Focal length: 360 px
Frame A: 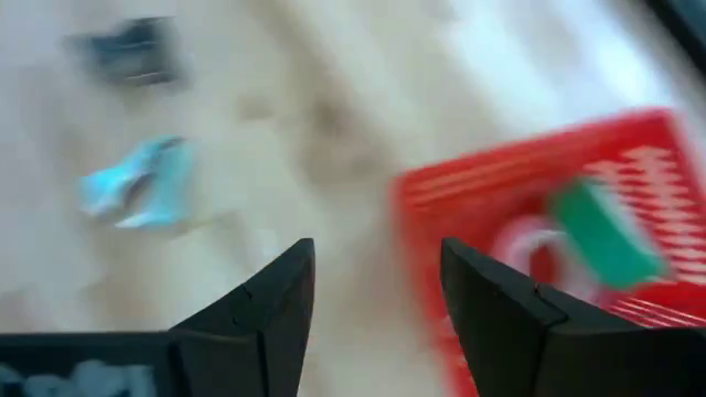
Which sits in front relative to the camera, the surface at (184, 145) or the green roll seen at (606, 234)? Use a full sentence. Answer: Out of the surface at (184, 145) and the green roll seen at (606, 234), closest to the camera is the green roll seen at (606, 234).
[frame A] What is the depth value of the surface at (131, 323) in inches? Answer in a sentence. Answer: The distance between the camera and the surface at (131, 323) comes out to 8.2 inches.
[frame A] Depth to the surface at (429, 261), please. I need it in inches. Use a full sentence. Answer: The camera is separated from the surface at (429, 261) by 8.5 inches.
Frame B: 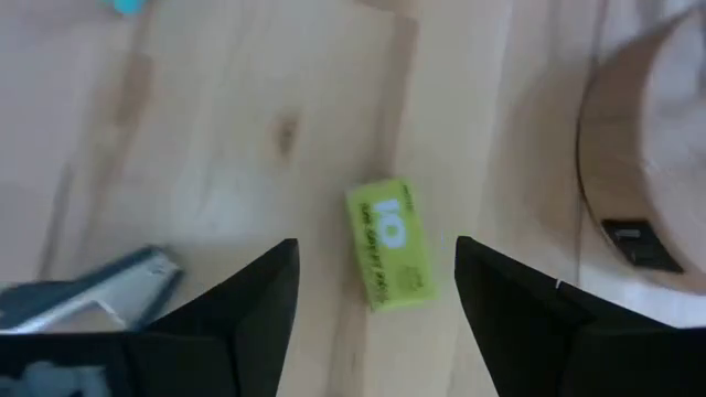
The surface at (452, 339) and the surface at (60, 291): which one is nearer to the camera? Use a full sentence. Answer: Looking at the surface at (452, 339) and the surface at (60, 291), what sits nearer the lens is the surface at (60, 291).
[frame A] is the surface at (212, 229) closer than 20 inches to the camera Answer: yes
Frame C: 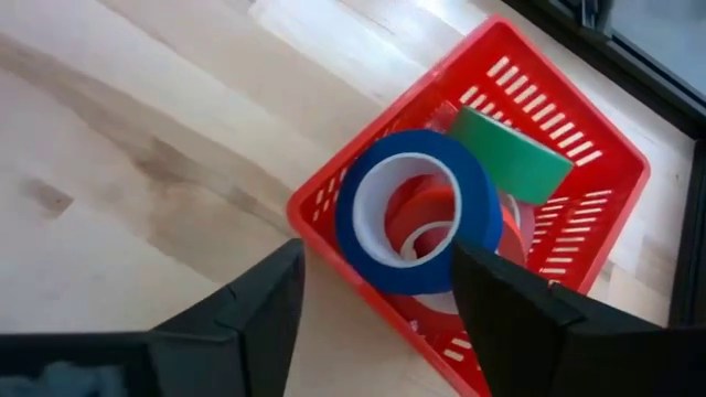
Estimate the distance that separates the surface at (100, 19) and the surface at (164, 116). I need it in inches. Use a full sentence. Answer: The 3D distance between the surface at (100, 19) and the surface at (164, 116) comes to 2.5 inches.
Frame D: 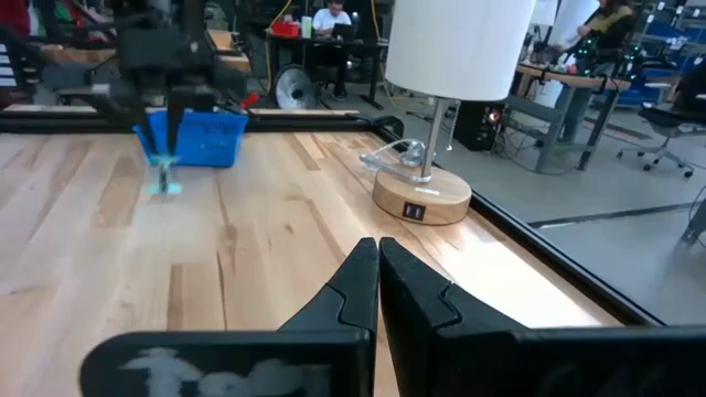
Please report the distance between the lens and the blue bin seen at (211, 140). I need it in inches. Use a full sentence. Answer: Looking through the camera, the blue bin seen at (211, 140) is about 20.7 inches away.
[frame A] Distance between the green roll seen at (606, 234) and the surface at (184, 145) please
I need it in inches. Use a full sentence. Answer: Measured point to point, the green roll seen at (606, 234) and the surface at (184, 145) are 9.7 inches apart.
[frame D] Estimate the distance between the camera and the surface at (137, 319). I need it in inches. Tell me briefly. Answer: The surface at (137, 319) sits 11.2 inches from the camera.
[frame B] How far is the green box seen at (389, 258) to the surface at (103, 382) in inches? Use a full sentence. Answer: The straight-line distance between the green box seen at (389, 258) and the surface at (103, 382) is 4.5 inches.
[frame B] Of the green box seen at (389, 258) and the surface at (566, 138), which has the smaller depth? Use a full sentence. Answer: In the depth comparison of the green box seen at (389, 258) and the surface at (566, 138), the closer one is the green box seen at (389, 258).
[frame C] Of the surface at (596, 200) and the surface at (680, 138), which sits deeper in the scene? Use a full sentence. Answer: Depth comparison of the surface at (596, 200) and the surface at (680, 138): the farther is the surface at (680, 138).
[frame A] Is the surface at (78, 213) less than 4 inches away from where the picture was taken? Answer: no
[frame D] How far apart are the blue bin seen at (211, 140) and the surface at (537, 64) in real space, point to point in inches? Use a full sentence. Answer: The direct distance between the blue bin seen at (211, 140) and the surface at (537, 64) works out to 112.2 inches.
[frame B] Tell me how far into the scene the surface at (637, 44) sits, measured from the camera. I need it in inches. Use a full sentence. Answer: The camera is separated from the surface at (637, 44) by 6.4 inches.
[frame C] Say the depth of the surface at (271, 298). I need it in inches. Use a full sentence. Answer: From the lens, the surface at (271, 298) is about 2.9 inches away.
